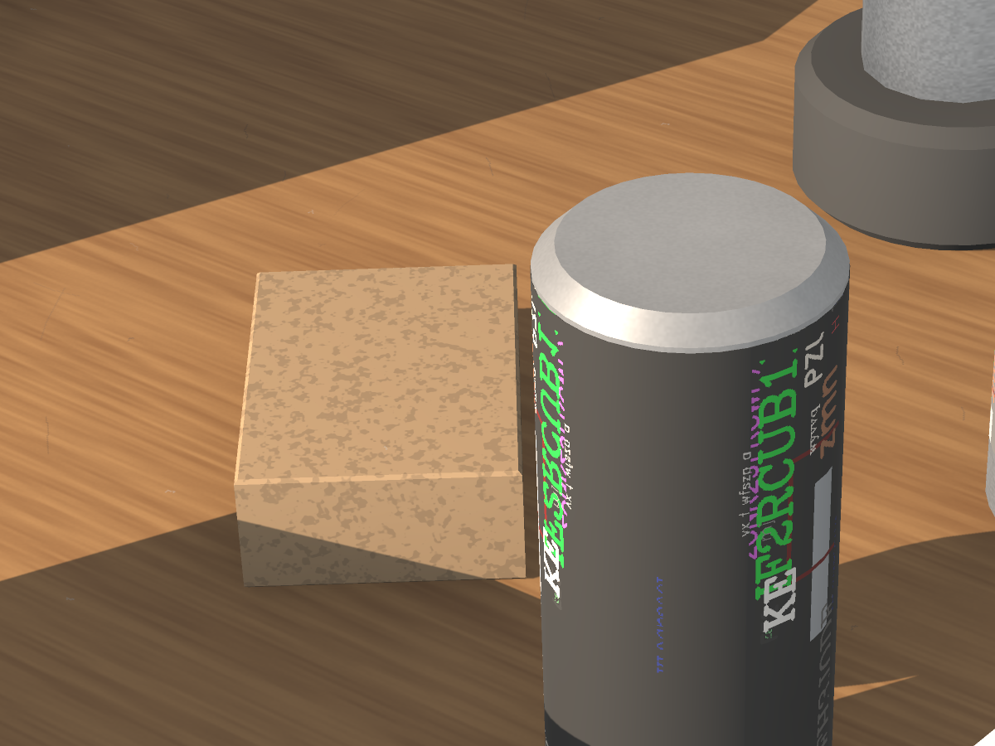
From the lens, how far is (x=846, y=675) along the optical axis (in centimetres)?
60.9

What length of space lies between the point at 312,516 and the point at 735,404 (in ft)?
0.55

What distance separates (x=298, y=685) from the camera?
2.009 ft

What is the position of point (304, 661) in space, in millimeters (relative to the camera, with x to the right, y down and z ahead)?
(-40, 60, 619)

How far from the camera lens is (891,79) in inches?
29.20

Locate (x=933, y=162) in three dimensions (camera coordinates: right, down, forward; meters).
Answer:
(0.106, -0.051, 0.728)

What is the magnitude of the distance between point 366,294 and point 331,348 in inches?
0.92

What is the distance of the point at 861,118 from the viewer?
73.5cm

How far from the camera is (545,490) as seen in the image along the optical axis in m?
0.51

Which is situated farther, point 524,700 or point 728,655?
point 524,700

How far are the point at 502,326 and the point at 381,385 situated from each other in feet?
0.11

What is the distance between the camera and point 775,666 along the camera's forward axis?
51.6 cm

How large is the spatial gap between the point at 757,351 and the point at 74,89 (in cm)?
39.6

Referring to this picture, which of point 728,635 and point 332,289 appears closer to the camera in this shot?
point 728,635

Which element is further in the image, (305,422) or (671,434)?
(305,422)

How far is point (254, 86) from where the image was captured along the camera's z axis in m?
0.83

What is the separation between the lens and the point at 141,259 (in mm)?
755

